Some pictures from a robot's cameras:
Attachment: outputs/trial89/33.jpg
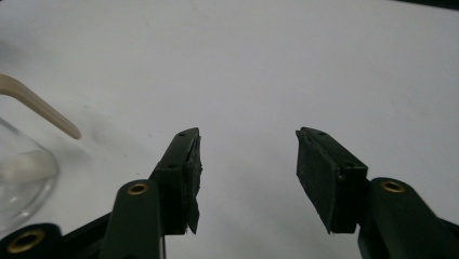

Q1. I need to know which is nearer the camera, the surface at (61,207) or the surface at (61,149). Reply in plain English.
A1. Between the surface at (61,207) and the surface at (61,149), the one closer to the camera is the surface at (61,207).

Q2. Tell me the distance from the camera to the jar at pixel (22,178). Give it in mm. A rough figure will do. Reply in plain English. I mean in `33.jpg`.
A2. From the lens, the jar at pixel (22,178) is about 203 mm away.

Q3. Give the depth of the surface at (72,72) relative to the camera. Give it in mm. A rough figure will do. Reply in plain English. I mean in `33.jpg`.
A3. Seen from the camera, the surface at (72,72) lies at a depth of 284 mm.

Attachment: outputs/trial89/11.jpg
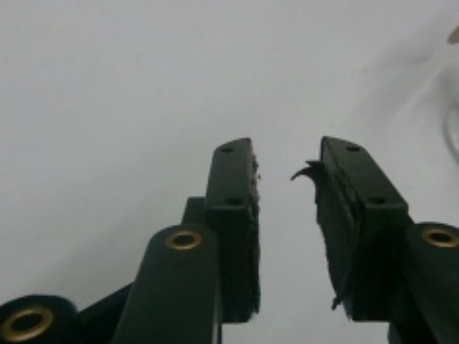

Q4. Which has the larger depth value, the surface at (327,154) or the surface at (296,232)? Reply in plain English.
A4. In this photo, of the surface at (327,154) and the surface at (296,232), the more distant one is the surface at (296,232).

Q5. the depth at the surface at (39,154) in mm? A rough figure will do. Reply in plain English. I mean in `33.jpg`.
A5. The surface at (39,154) lies at roughly 216 mm from the camera.

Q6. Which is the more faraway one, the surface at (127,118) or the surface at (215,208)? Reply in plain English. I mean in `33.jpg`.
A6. Of the surface at (127,118) and the surface at (215,208), the camera is farther from the surface at (127,118).

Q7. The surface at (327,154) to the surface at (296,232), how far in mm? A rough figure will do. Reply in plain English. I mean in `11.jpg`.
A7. The surface at (327,154) and the surface at (296,232) sit about 97 mm from each other.

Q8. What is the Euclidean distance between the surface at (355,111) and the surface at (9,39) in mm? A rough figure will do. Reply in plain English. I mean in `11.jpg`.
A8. The 3D distance between the surface at (355,111) and the surface at (9,39) comes to 190 mm.

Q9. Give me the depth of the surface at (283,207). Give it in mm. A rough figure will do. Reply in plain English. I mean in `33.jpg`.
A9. The surface at (283,207) is at a depth of 164 mm.

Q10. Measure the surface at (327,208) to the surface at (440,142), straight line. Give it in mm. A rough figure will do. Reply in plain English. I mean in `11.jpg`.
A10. The estimated distance from the surface at (440,142) to the surface at (327,208) is 180 mm.

